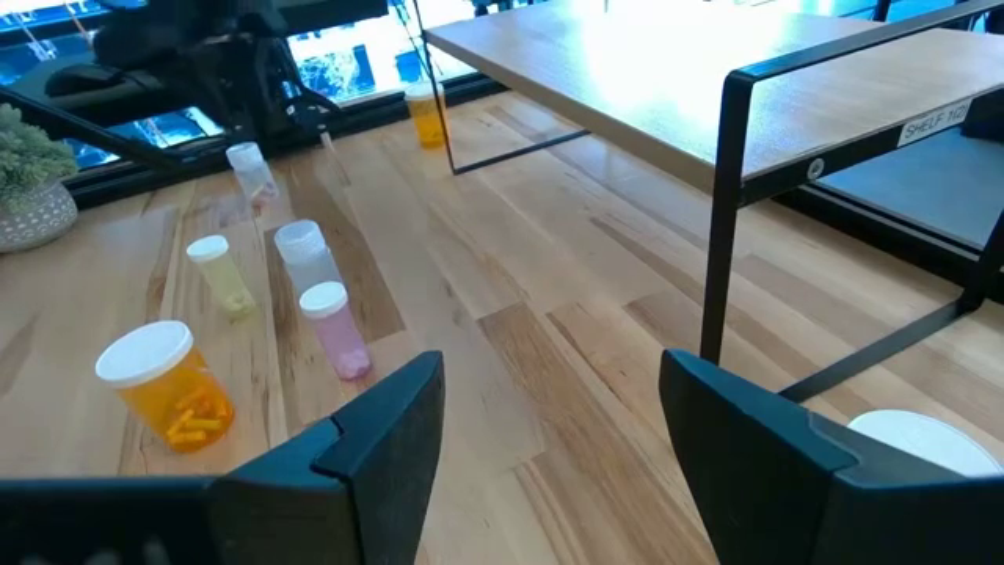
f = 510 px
For my lab report, what is the width of the pink bottle at (325,308)? 0.021 meters
What is the distance between the yellowish bottle at (207,250) and the pink bottle at (325,308), measured point to point? 0.141 meters
Which one is closer up, the white bottle cap at (145,353) or the yellowish bottle at (207,250)? the white bottle cap
